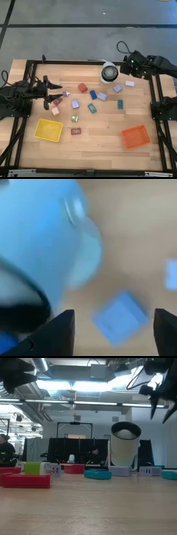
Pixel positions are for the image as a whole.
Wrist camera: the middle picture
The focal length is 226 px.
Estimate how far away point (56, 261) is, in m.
0.174
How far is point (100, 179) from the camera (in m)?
0.303
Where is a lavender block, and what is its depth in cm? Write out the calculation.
Pixel: (116, 318)
Edges: (102, 334), (140, 302)
Span in the image = √((140 − 102)² + (334 − 302)²) = 50 px
Real span ≈ 6.1 cm
Distance from the camera = focal length × real span / span in the image = 226 × 6.1 / 50 = 27.6 cm
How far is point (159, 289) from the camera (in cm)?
28.2
